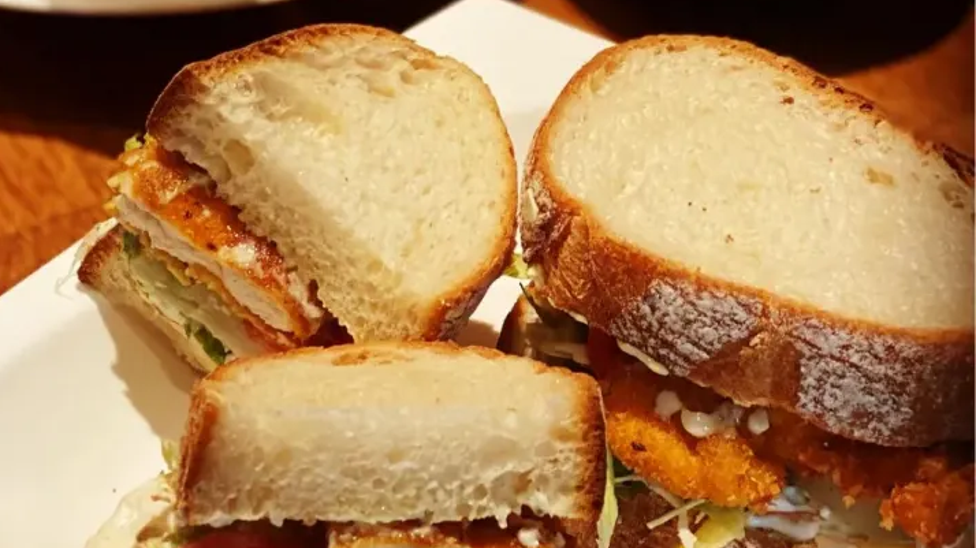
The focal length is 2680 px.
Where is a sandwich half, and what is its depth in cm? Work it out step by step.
Position in the image: (312, 198)
Edge pixels: (85, 254), (511, 149)
Size in the image = sqrt((511 - 85)^2 + (254 - 149)^2) = 439 px
Real size ≈ 9.5 cm
Distance = focal length * real size / size in the image = 2680 * 9.5 / 439 = 58.0 cm
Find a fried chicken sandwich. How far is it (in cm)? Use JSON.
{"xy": [762, 336], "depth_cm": 55.5}
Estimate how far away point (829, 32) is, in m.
0.753
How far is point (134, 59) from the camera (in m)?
0.736
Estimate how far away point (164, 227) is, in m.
0.584
